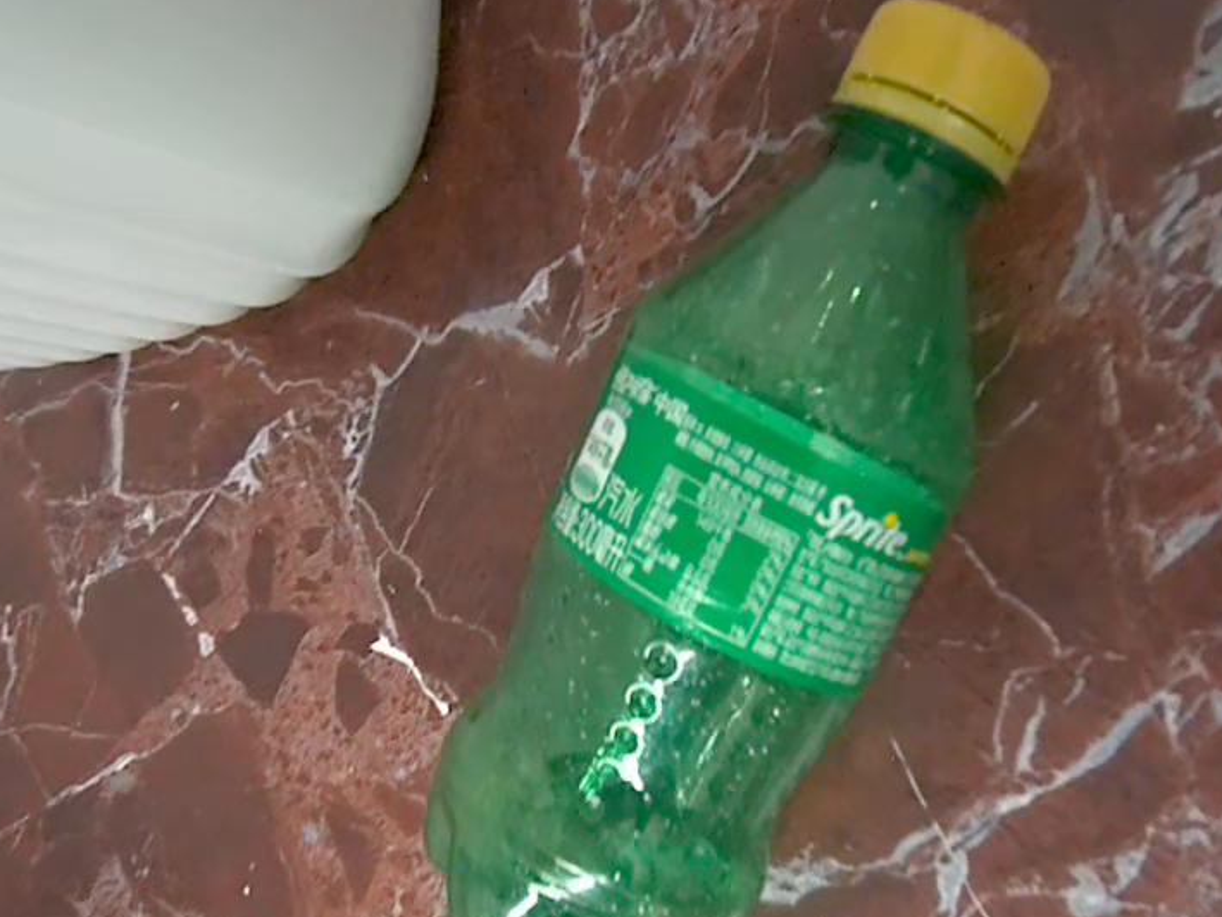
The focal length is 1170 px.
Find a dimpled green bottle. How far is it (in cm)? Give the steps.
Position in the image: (773, 466)
Edges: (587, 427), (919, 576)
Span in the image = √((919 − 587)² + (576 − 427)²) = 364 px
Actual span ≈ 5.6 cm
Distance from the camera = focal length × actual span ÷ span in the image = 1170 × 5.6 ÷ 364 = 18.0 cm
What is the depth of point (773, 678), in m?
0.18
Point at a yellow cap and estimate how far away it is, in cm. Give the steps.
Position in the image: (945, 71)
Edges: (862, 38), (1038, 121)
Span in the image = √((1038 − 862)² + (121 − 38)²) = 195 px
Actual span ≈ 2.9 cm
Distance from the camera = focal length × actual span ÷ span in the image = 1170 × 2.9 ÷ 195 = 17.4 cm
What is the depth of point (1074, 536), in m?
0.20
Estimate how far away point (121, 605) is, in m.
0.33
